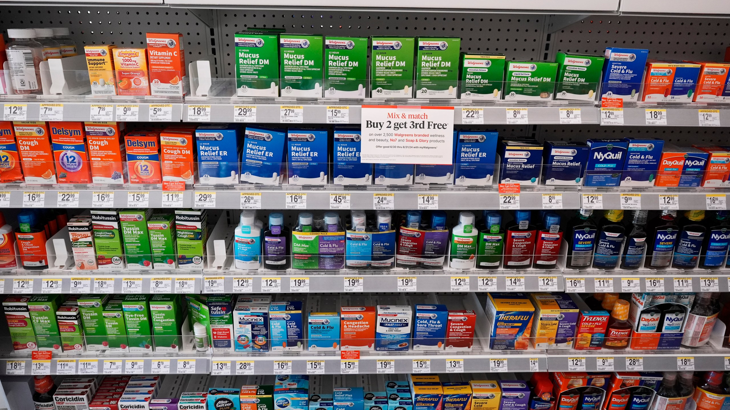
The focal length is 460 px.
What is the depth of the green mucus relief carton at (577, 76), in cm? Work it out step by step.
Edge pixels: (580, 54), (580, 100)
Physical size ≈ 21.0 cm
Size in pixels = 100 - 54 = 46 px
Distance from the camera = focal length * physical size / size in pixels = 460 * 21.0 / 46 = 210.0 cm
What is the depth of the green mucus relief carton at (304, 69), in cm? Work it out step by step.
Edge pixels: (300, 34), (300, 97)
Physical size ≈ 27.3 cm
Size in pixels = 97 - 34 = 63 px
Distance from the camera = focal length * physical size / size in pixels = 460 * 27.3 / 63 = 199.3 cm
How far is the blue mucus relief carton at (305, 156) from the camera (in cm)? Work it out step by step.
Edge pixels: (307, 128), (307, 184)
Physical size ≈ 26.0 cm
Size in pixels = 184 - 128 = 56 px
Distance from the camera = focal length * physical size / size in pixels = 460 * 26.0 / 56 = 213.6 cm
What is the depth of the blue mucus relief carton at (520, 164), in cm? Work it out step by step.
Edge pixels: (520, 138), (521, 185)
Physical size ≈ 22.2 cm
Size in pixels = sqrt((521 - 520)^2 + (185 - 138)^2) = 47 px
Distance from the camera = focal length * physical size / size in pixels = 460 * 22.2 / 47 = 217.3 cm
